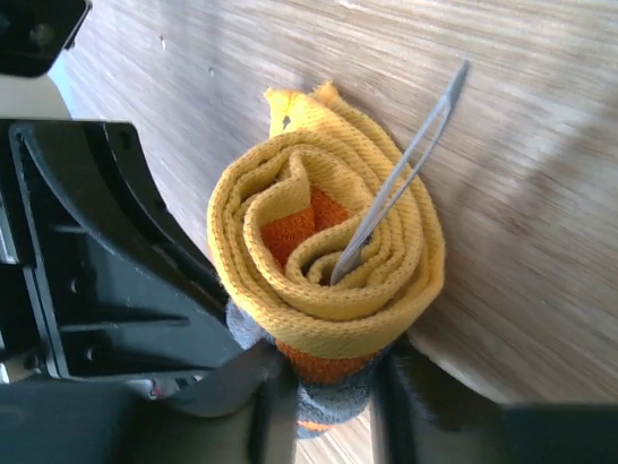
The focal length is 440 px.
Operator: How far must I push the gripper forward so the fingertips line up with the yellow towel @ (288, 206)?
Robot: 6mm
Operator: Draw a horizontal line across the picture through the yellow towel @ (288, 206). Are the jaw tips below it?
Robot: yes
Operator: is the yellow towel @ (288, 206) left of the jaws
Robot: yes
